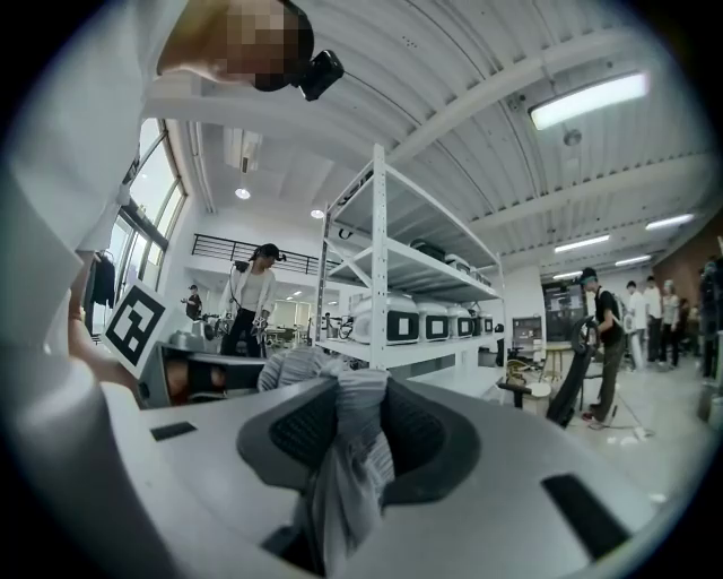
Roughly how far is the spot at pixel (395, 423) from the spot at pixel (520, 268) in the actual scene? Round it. 590 cm
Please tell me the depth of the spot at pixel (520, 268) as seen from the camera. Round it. 386 cm
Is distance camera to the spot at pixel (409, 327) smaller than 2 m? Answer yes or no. Yes
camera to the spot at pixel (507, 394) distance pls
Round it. 163 cm
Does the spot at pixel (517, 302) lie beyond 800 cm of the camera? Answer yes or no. No
